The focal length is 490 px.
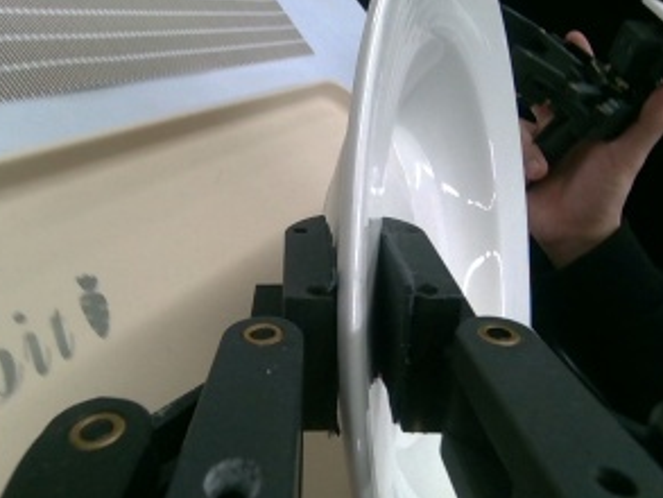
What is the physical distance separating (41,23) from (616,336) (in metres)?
0.437

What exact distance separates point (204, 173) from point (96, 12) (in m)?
0.091

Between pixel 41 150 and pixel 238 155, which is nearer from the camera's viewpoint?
pixel 41 150

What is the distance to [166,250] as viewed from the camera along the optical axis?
0.573ft

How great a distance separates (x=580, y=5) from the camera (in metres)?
0.997

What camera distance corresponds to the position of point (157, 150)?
195mm

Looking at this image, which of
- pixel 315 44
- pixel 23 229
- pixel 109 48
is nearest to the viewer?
pixel 23 229

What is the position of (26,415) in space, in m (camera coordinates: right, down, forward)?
(-0.077, 0.042, 0.118)

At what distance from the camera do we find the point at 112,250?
15.8 centimetres

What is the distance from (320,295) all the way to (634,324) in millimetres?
400

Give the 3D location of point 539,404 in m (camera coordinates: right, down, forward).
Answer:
(0.026, 0.019, 0.062)

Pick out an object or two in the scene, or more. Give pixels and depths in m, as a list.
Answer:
- tray [102, 209]: 0.163 m

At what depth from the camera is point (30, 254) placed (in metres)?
0.138

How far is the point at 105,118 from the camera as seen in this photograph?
189 mm

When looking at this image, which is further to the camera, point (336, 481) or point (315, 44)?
point (315, 44)

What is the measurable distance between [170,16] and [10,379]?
0.211 m

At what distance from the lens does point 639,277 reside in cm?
40.3

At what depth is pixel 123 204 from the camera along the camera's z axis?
170 millimetres
